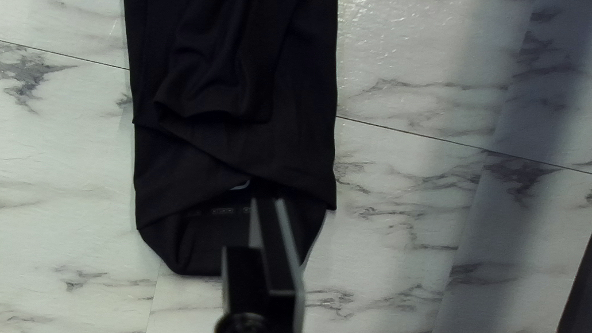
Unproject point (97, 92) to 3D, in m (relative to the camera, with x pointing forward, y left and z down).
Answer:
(0.514, 0.173, -0.066)

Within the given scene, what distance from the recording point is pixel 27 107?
19.50 inches

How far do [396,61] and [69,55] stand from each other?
30.4 cm

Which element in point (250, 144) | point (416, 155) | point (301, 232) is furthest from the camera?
point (416, 155)

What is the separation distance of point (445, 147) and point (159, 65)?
300mm

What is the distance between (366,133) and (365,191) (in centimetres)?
5.7

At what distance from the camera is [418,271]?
0.656m

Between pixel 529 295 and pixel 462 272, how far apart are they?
3.58 inches

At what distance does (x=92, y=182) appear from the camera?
52.4 centimetres

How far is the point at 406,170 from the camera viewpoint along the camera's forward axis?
63.1 cm

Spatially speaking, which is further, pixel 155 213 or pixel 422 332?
pixel 422 332

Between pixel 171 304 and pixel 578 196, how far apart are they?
1.476ft

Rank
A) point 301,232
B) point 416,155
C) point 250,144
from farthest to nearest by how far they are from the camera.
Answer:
1. point 416,155
2. point 301,232
3. point 250,144

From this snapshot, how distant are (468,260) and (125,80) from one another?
0.404 metres

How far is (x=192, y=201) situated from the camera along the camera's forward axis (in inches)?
20.92

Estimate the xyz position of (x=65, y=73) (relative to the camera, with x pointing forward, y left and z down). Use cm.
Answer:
(50.2, 19.7, -8.1)

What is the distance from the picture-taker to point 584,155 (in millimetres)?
698

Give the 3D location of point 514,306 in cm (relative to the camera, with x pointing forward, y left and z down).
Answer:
(70.5, -23.6, 15.6)

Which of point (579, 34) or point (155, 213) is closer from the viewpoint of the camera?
point (155, 213)

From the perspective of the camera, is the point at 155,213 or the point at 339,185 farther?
the point at 339,185

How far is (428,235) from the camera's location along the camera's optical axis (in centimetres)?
65.2

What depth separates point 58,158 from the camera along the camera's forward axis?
0.511 metres

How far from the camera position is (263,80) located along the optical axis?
529mm
